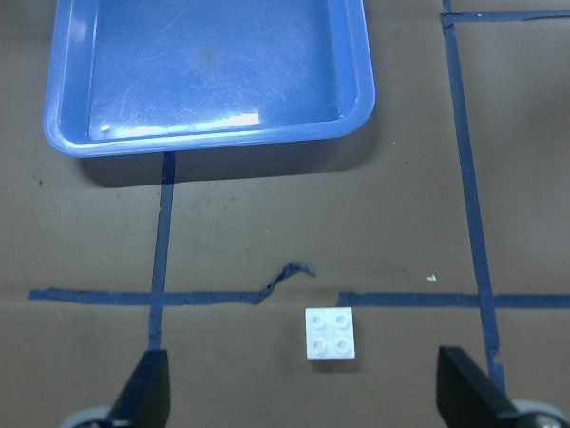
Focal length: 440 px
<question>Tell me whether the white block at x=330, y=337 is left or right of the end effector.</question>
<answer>right</answer>
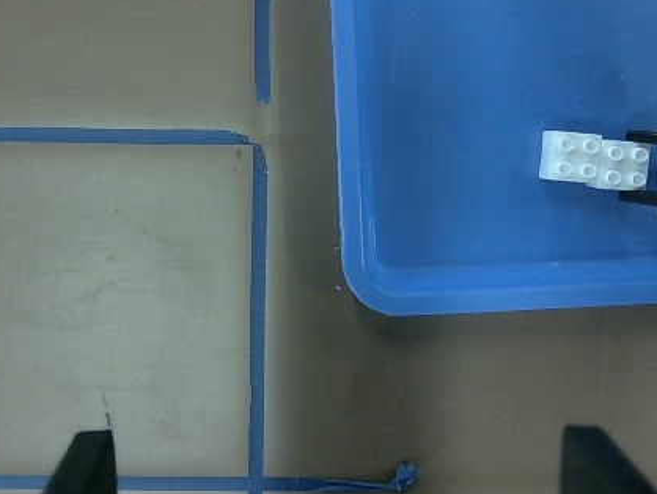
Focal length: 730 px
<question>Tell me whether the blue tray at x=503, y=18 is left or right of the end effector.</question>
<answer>right</answer>
